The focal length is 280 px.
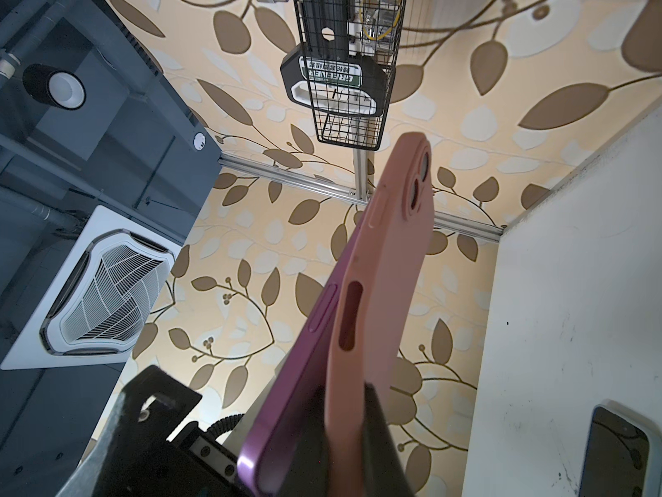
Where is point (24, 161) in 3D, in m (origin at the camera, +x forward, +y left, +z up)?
(1.567, 1.667, 0.440)

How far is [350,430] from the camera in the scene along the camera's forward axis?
6.9 cm

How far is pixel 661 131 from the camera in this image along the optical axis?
319 mm

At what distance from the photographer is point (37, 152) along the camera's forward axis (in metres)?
1.581

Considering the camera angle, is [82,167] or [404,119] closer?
[404,119]

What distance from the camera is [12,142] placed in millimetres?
1400

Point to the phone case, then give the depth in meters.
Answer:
(384, 276), 0.102 meters

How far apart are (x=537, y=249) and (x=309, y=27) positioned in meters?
0.547

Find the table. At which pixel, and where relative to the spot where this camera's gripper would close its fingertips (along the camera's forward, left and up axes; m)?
[581,258], offset (0.309, -0.373, 0.035)

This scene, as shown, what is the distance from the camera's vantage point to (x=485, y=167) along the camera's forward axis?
58.1cm

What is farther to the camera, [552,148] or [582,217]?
[552,148]

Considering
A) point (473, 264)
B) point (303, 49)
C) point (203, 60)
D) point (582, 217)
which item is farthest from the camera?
point (473, 264)

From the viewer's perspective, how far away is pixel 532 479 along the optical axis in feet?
1.297

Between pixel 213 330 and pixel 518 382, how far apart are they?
2.526ft

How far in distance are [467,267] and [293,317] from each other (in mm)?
525

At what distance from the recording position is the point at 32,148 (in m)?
1.569

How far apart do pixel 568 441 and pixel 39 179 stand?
244.8 cm

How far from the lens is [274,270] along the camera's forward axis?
875 mm

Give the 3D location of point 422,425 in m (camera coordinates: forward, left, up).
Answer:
(0.697, -0.231, -0.414)
